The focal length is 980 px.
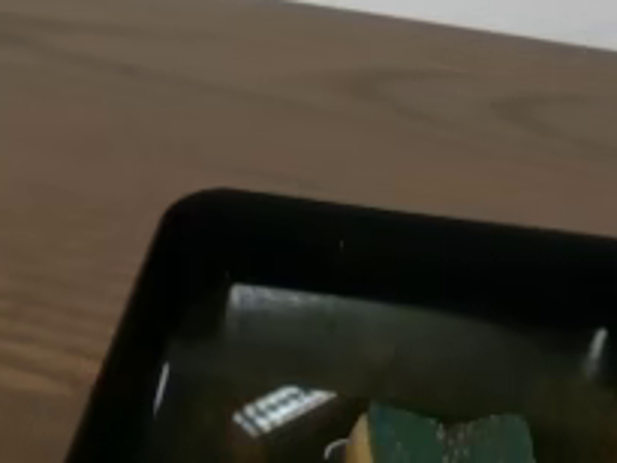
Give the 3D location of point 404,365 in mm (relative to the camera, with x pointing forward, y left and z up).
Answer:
(344, -34, -46)

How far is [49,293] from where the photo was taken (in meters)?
0.37

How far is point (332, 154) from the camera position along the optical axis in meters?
0.46

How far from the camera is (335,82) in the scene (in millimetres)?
519

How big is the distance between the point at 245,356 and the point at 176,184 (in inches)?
4.47

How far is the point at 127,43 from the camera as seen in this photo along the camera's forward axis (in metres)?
0.53

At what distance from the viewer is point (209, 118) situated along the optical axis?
477mm

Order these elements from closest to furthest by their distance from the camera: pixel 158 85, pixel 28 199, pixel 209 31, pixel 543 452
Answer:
1. pixel 543 452
2. pixel 28 199
3. pixel 158 85
4. pixel 209 31

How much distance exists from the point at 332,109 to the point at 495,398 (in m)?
0.20

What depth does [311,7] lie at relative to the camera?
59.7 centimetres

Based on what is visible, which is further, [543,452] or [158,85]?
[158,85]

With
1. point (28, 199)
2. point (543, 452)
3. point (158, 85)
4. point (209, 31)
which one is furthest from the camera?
point (209, 31)

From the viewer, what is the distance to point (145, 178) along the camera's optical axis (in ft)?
1.42

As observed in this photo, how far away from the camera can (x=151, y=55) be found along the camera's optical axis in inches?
20.64

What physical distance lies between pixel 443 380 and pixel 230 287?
8.6cm

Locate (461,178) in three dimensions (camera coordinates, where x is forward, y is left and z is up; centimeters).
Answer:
(45.5, -7.2, 2.5)

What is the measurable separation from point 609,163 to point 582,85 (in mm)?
83

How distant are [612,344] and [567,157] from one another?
147 mm

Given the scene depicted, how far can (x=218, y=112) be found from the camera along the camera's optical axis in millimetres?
481

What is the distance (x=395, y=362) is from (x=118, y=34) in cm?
28.2

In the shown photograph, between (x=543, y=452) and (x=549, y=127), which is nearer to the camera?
(x=543, y=452)

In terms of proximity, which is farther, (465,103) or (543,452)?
(465,103)

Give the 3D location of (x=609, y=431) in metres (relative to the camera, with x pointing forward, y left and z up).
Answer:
(0.327, -0.102, -0.068)
